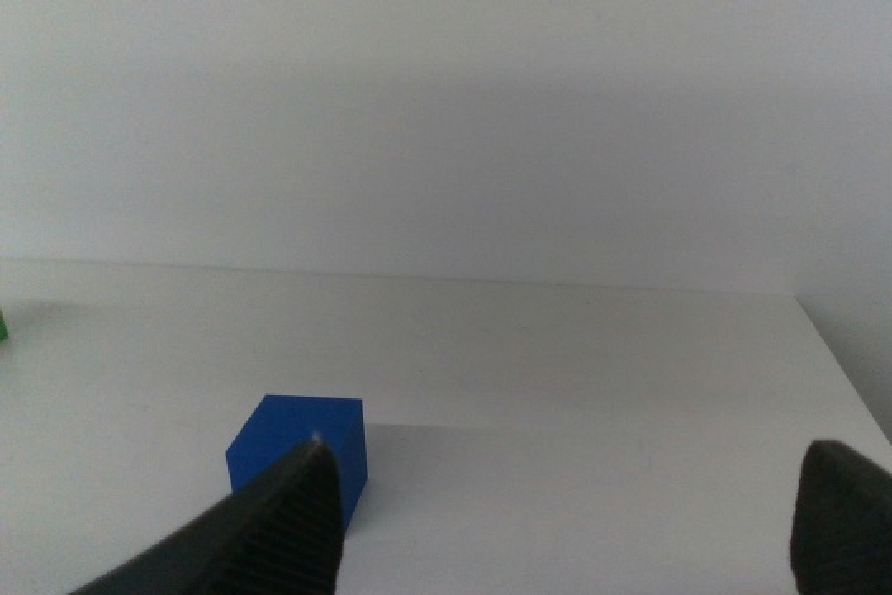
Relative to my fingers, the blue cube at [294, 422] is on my left.
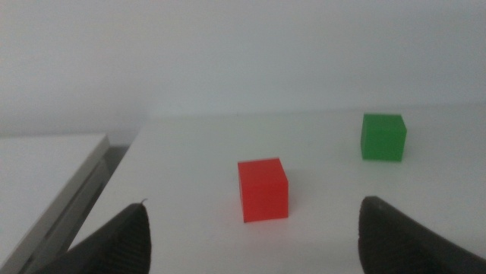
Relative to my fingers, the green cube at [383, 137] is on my right.
